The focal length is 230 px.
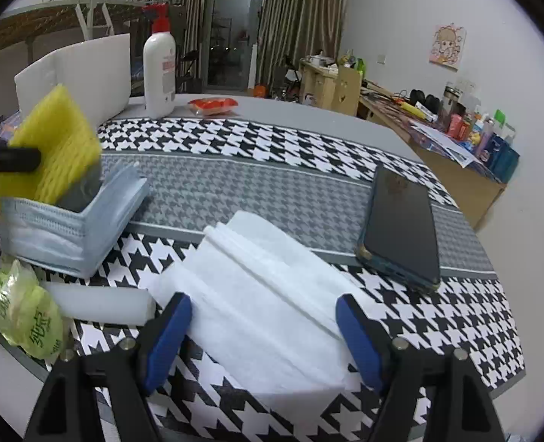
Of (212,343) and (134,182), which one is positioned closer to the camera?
(212,343)

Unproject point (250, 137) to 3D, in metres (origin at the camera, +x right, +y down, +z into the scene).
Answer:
(-0.026, -0.107, 0.285)

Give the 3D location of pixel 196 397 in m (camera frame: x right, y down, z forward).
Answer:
(-0.035, 0.083, 0.082)

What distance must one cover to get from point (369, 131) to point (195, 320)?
0.441m

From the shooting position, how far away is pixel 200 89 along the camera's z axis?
9.780 ft

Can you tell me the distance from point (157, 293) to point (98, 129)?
33.7cm

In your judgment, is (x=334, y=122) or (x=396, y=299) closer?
(x=396, y=299)

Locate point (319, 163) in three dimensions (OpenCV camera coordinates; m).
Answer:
(0.056, -0.067, 0.260)

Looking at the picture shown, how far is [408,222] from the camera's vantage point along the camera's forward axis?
7.25 inches

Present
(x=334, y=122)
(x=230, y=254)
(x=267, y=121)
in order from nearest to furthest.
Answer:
(x=230, y=254) → (x=267, y=121) → (x=334, y=122)

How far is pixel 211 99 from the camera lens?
13.04 inches

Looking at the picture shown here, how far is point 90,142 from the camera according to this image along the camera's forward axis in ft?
0.347

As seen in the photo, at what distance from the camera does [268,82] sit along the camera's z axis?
3.141 metres

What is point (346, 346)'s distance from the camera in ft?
0.360

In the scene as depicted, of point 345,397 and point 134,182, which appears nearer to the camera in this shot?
point 345,397

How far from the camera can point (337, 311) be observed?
0.371 feet

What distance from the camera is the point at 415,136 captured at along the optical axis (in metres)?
0.501

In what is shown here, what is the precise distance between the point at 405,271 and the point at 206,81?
4.126m

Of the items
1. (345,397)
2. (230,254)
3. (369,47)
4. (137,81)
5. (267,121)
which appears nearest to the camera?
(345,397)

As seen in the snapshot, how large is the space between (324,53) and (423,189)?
11.824 ft

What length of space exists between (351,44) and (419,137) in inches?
109.17

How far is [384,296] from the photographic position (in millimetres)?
141

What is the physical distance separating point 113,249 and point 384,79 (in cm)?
217.3
